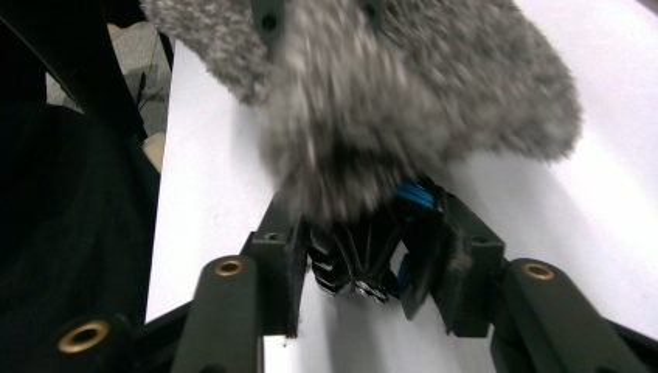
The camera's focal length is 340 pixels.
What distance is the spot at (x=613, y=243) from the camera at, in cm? 13.0
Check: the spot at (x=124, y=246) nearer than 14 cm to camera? No
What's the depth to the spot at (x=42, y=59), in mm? 368
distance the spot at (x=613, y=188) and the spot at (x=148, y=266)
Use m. 0.258
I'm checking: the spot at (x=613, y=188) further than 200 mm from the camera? No
